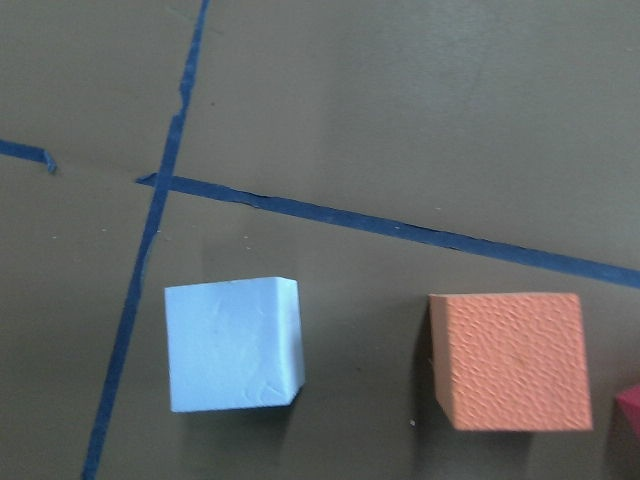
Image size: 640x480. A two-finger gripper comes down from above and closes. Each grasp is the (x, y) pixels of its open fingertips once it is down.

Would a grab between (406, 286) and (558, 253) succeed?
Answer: No

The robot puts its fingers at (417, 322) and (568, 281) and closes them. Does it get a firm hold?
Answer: Yes

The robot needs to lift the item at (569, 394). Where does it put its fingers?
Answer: [[486, 272], [515, 434]]

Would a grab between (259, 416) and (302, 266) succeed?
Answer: Yes

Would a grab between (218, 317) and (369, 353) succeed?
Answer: No

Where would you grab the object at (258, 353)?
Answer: [[246, 259], [257, 416]]

